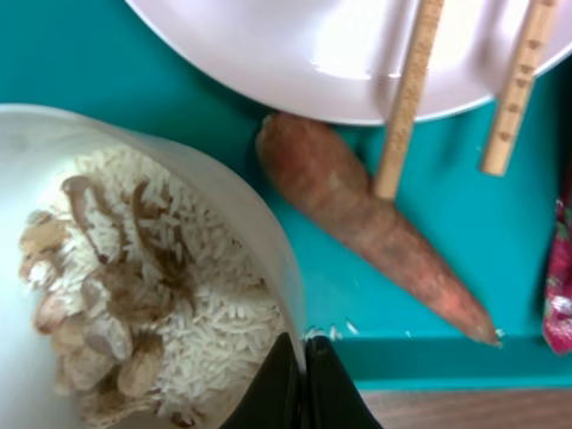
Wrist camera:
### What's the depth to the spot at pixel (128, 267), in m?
0.121 m

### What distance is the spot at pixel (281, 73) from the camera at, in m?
0.126 m

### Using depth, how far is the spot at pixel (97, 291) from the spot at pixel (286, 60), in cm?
9.5 cm

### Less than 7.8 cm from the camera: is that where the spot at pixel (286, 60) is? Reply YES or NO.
NO

